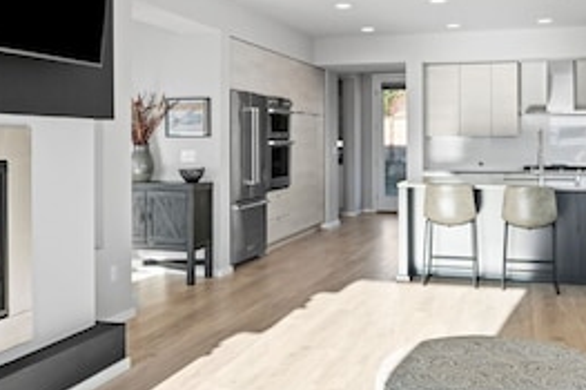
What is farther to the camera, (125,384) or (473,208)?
(473,208)

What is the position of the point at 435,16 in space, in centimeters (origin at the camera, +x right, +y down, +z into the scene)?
(156, -195, 757)

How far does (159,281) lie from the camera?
6.32 m

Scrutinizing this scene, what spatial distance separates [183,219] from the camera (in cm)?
624

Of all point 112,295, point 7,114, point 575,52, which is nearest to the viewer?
point 7,114

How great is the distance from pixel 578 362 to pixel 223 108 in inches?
185

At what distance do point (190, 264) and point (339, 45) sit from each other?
13.8ft

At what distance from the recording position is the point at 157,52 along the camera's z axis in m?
6.79

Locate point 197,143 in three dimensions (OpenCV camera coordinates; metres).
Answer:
(-0.88, -0.49, 6.64)

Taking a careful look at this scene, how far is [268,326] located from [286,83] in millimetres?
4072

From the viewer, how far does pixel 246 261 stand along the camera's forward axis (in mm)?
7211

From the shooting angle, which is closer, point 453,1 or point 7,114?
point 7,114

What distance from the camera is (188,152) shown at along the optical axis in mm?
6666

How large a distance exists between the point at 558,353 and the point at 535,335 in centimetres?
201

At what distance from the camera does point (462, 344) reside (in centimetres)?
268

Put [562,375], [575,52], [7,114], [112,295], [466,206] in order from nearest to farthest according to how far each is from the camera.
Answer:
[562,375]
[7,114]
[112,295]
[466,206]
[575,52]

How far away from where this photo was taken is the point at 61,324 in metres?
3.63

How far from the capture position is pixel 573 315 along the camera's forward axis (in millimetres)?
4978

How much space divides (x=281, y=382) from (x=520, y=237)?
132 inches

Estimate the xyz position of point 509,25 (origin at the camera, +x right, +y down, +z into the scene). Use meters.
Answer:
(2.53, -1.98, 8.08)

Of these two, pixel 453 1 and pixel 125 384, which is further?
pixel 453 1

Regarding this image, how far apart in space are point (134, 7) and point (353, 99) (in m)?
6.75

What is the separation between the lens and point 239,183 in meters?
6.94
